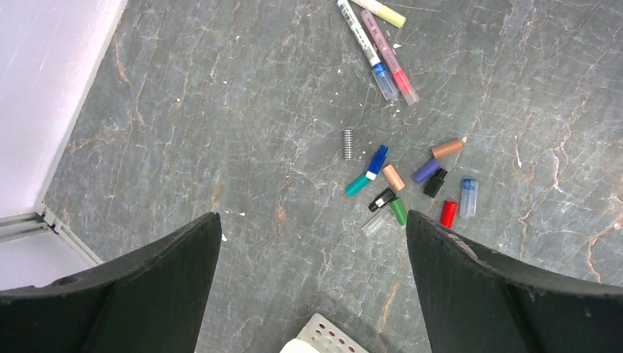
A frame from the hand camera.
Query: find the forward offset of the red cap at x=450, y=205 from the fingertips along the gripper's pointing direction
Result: 115 mm
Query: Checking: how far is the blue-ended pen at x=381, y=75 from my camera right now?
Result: 355 mm
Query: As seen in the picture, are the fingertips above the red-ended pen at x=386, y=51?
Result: no
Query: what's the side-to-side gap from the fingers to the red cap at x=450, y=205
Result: 150 mm right
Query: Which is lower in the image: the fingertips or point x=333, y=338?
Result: point x=333, y=338
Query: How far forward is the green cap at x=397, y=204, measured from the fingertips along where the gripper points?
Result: 126 mm
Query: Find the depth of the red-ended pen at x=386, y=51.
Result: 348 mm
